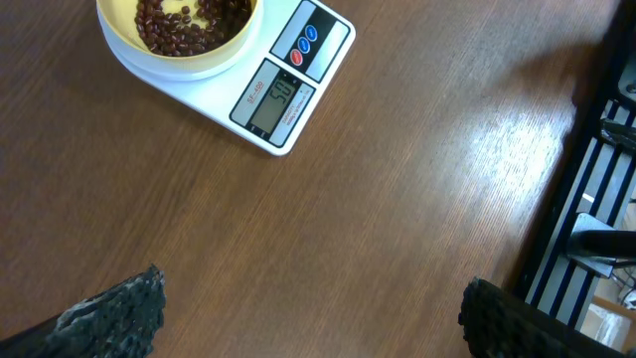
<question>Which way is the bowl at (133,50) from the fingertips, left or right, and how far? Give it in cm. No need to be exact. Reply in plain English.</question>
<answer>14 cm to the left, roughly.</answer>
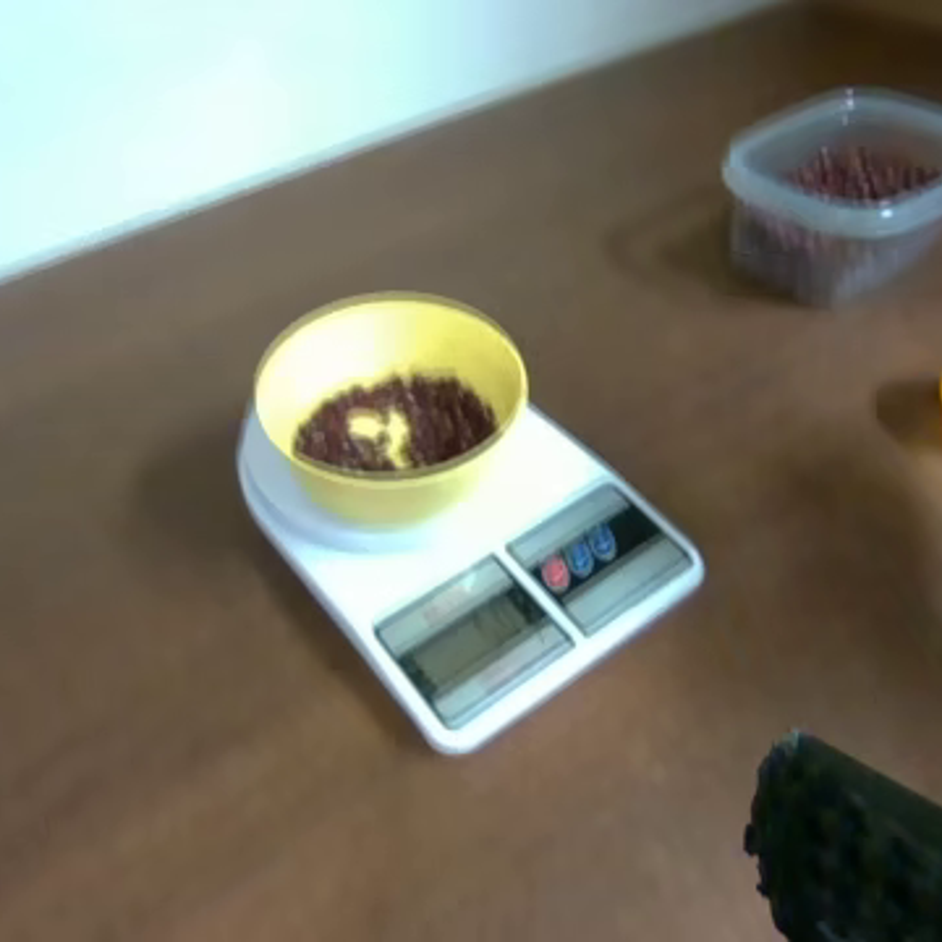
<question>Which way is the scale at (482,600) from the fingertips, left or right, and how far? Give it in cm. No need to be exact. Reply in plain English.</question>
<answer>5 cm to the right, roughly.</answer>
